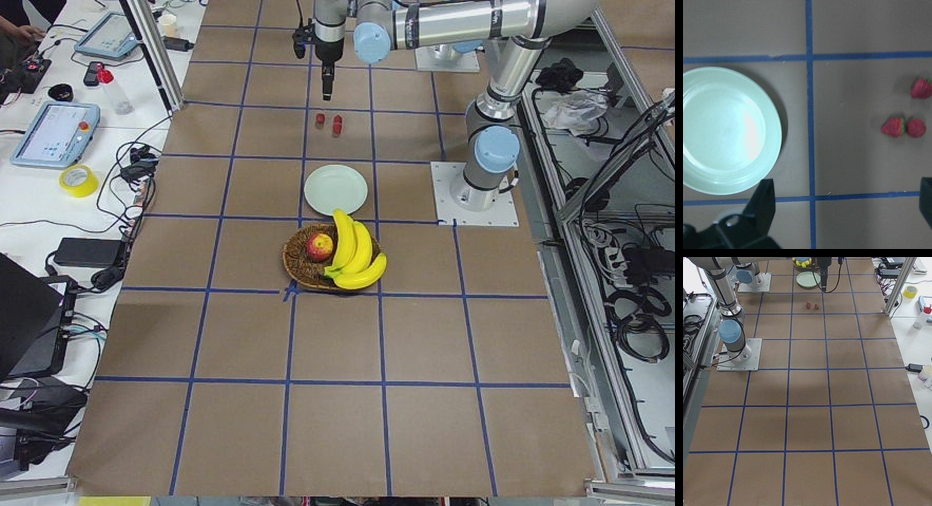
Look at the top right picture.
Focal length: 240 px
To center on the mint-green plate located at x=719, y=130, the arm must translate left.
The mint-green plate located at x=719, y=130 lies ahead of the gripper tips, along the gripper axis, by 231 millimeters.
